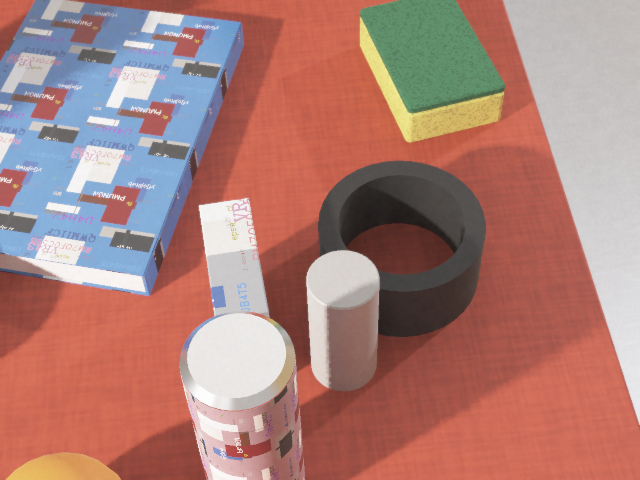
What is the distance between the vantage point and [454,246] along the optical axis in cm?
68.2

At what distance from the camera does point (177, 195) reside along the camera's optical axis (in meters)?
0.699

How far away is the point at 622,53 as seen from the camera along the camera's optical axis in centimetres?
211.8

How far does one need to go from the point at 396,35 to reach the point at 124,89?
19.6 cm

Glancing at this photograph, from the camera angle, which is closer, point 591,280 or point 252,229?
point 252,229

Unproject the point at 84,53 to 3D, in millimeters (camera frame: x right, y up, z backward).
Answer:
(-171, 135, -779)

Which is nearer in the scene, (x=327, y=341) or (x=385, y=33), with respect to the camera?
(x=327, y=341)

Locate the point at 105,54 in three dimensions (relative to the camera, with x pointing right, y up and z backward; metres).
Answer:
(-0.155, 0.134, -0.778)

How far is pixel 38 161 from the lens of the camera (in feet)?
2.347

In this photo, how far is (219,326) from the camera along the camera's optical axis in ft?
1.632

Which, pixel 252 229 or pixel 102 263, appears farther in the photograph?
pixel 102 263

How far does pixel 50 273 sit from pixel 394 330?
221mm

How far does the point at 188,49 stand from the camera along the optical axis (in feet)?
2.556

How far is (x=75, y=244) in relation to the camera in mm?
672

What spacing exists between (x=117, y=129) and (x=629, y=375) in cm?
116.4

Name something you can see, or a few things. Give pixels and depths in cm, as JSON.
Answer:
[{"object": "book", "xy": [104, 137], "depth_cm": 72.7}, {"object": "sponge", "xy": [430, 67], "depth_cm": 74.2}]

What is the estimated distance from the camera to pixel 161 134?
0.728m

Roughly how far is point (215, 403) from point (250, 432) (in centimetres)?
2.7
